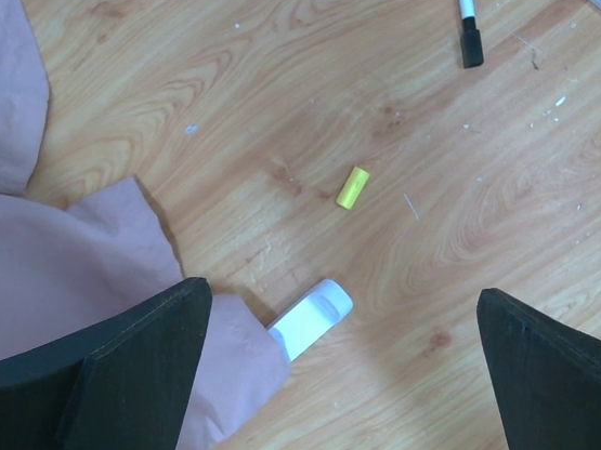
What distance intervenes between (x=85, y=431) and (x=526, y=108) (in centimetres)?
33.8

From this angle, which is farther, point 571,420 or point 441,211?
point 441,211

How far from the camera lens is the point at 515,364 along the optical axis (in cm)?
10.8

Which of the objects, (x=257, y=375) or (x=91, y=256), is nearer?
(x=257, y=375)

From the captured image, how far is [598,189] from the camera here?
324mm

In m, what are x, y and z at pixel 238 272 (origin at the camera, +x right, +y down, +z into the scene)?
(-0.046, 0.036, 0.363)

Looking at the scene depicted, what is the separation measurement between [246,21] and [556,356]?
327mm

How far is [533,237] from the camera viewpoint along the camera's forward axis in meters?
0.333

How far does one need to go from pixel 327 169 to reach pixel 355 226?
0.048 m

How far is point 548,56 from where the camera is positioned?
1.056 feet

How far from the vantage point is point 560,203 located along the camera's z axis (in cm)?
32.8

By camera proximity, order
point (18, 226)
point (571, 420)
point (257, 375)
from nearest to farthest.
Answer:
point (571, 420) < point (257, 375) < point (18, 226)

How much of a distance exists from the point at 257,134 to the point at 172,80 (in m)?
0.075

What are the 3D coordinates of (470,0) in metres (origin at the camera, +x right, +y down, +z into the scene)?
(0.119, -0.158, 0.319)

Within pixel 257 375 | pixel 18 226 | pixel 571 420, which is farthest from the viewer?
pixel 18 226

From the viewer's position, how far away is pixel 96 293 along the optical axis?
36.5 centimetres

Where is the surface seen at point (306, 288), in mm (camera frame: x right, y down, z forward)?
(6, 48, 358)

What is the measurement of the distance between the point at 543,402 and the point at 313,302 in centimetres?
24.6

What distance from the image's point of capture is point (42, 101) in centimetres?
36.4

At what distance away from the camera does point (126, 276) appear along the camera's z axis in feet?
1.166

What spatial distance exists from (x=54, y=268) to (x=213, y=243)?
0.115m

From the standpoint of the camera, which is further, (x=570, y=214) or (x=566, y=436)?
(x=570, y=214)

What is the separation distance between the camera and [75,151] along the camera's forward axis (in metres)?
0.373
